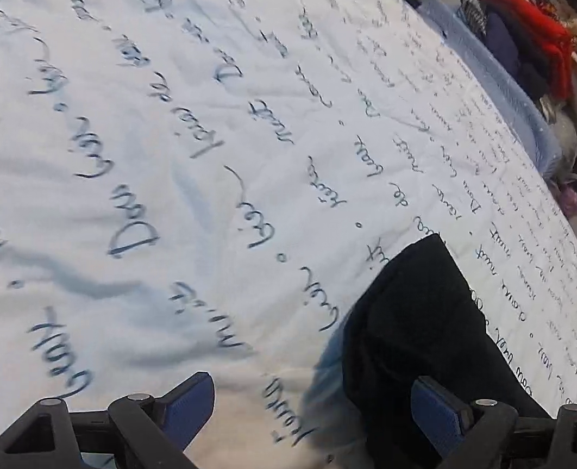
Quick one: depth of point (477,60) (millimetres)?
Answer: ~1053 mm.
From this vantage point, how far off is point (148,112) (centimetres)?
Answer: ~21.8 cm.
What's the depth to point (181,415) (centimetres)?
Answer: ~10.8 cm.
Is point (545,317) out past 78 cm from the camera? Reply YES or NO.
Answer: NO.
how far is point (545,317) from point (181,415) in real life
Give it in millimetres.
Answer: ~440 mm.
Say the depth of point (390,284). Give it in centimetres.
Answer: ~23.2 cm.
